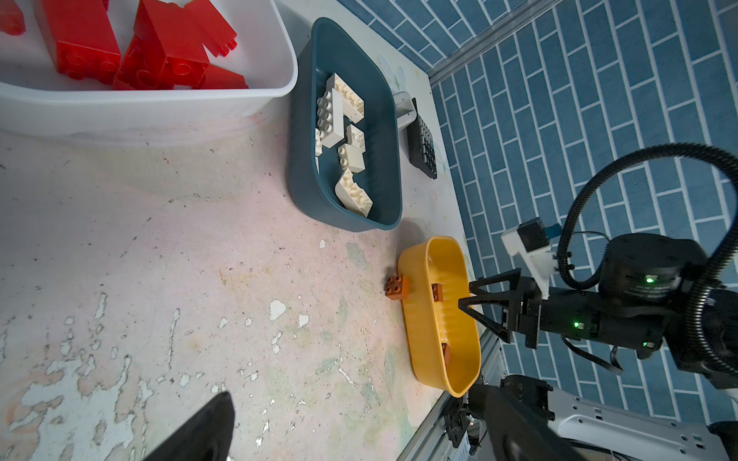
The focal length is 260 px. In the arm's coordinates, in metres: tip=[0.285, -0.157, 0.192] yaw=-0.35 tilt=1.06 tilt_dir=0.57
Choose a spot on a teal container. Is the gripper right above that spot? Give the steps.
Teal container: pixel (331, 55)
Going straight down, the gripper lands at: (191, 368)
Error right in the picture ≈ 0.101 m
Error up in the picture ≈ 0.383 m
Picture right, in the arm's axes = (cos(yaw), sin(yaw)) = (cos(-0.35), sin(-0.35)) = (0.939, -0.343)
Picture up, in the arm's axes = (-sin(yaw), cos(yaw)) = (0.343, 0.939)
Move = error right × picture right + error up × picture up = 0.101 × (0.939, -0.343) + 0.383 × (0.343, 0.939) = (0.226, 0.325) m
Target = tip + move = (0.285, -0.157) + (0.226, 0.325) = (0.511, 0.168) m
Distance to move = √(0.226² + 0.325²) = 0.396 m
Lined up (within 0.02 m)? 0.396 ≥ 0.02, so no
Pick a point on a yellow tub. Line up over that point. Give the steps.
Yellow tub: pixel (434, 332)
Going straight down, the gripper lands at: (191, 368)
Error right in the picture ≈ 0.308 m
Error up in the picture ≈ 0.028 m
Picture right, in the arm's axes = (cos(yaw), sin(yaw)) = (cos(-0.35), sin(-0.35)) = (0.939, -0.343)
Picture up, in the arm's axes = (-sin(yaw), cos(yaw)) = (0.343, 0.939)
Move = error right × picture right + error up × picture up = 0.308 × (0.939, -0.343) + 0.028 × (0.343, 0.939) = (0.299, -0.079) m
Target = tip + move = (0.285, -0.157) + (0.299, -0.079) = (0.584, -0.236) m
Distance to move = √(0.299² + (-0.079)²) = 0.309 m
Lined up before the move (within 0.02 m)? 0.309 ≥ 0.02, so no
